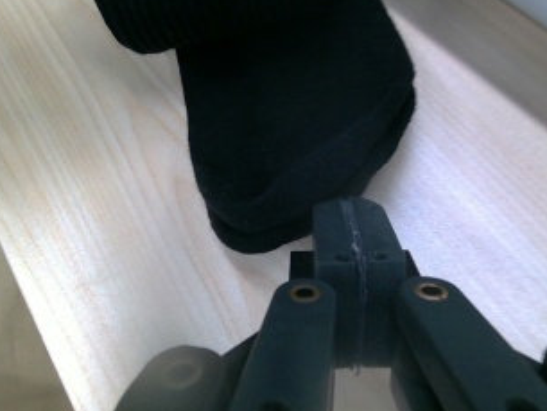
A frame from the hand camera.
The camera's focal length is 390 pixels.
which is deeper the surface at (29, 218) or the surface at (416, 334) The surface at (29, 218)
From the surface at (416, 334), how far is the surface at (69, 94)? About 7.0 in
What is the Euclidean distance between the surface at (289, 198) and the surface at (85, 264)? About 3.6 in
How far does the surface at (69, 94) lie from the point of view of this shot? About 6.9 in
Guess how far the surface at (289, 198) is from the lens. About 4.0 in
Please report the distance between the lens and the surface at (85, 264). About 5.9 in
